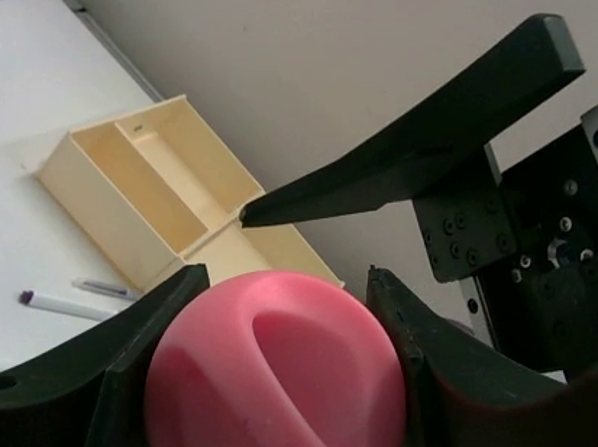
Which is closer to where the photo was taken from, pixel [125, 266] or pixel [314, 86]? pixel [125, 266]
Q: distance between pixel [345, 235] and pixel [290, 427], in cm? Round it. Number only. 86
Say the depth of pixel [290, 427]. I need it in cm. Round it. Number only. 9
